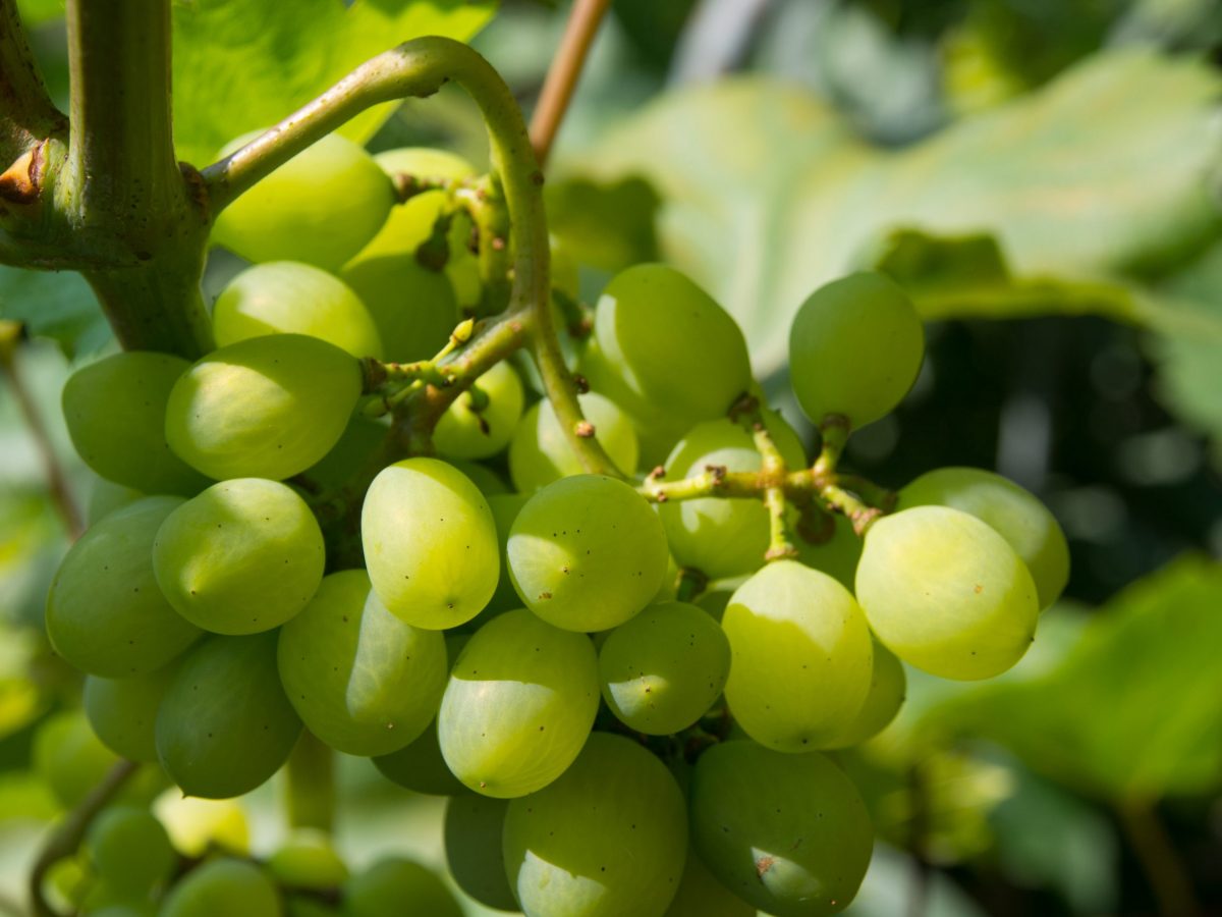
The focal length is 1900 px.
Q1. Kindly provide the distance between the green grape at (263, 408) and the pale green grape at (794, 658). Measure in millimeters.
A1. That's roughly 60 millimeters.

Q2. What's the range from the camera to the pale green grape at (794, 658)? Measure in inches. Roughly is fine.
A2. Maybe 8 inches.

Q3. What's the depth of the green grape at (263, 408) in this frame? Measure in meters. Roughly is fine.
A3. The camera is 0.20 meters from the green grape at (263, 408).

